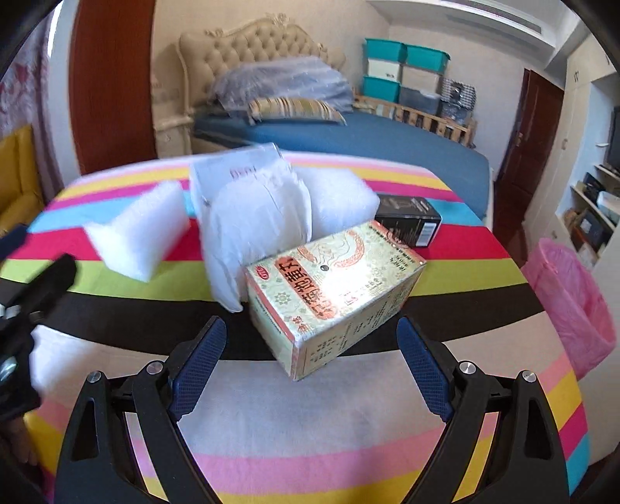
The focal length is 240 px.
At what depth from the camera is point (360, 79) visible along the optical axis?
2.805 m

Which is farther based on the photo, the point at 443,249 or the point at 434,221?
the point at 443,249

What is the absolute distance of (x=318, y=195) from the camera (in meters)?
0.154

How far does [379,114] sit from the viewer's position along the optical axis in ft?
9.646

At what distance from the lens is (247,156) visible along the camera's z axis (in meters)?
0.156

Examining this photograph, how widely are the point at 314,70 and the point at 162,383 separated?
2.199 m

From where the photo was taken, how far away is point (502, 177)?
262.4cm

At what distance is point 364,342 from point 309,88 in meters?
1.985

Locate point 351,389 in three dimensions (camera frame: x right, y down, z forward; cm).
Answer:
(2.3, 7.9, 12.4)

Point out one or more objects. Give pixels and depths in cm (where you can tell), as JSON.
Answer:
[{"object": "pink-lined bin", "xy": [570, 306]}, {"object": "black box", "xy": [411, 226], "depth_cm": 20.8}, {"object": "paper slip", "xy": [252, 221], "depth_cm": 12.0}, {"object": "striped table", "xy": [310, 427], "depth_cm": 10.6}]

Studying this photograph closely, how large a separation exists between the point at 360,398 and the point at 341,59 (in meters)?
3.333

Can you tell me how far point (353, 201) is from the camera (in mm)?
161

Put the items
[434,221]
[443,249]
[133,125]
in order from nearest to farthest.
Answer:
[434,221] < [443,249] < [133,125]

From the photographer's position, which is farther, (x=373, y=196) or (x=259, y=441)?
(x=373, y=196)

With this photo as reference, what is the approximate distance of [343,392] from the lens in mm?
123

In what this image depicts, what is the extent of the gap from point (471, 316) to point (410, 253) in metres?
0.098

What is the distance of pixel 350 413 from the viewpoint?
0.113 meters

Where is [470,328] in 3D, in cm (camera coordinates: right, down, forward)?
(13.1, 6.0, 16.0)
